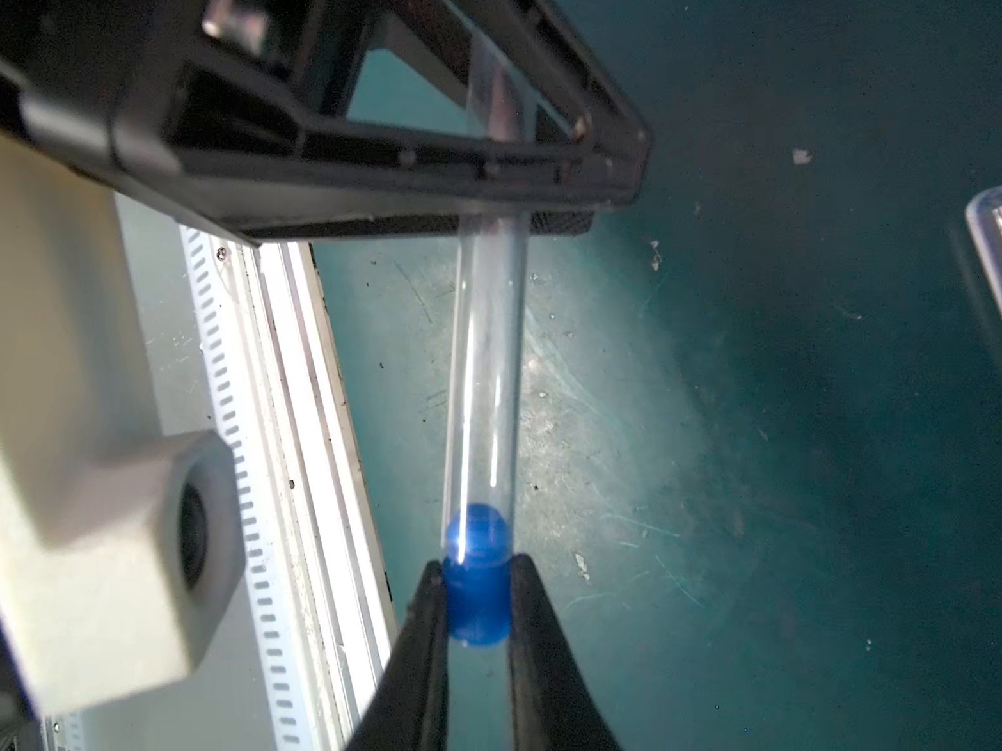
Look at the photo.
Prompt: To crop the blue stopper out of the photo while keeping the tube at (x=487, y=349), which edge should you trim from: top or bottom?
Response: bottom

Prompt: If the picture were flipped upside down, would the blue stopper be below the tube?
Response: no

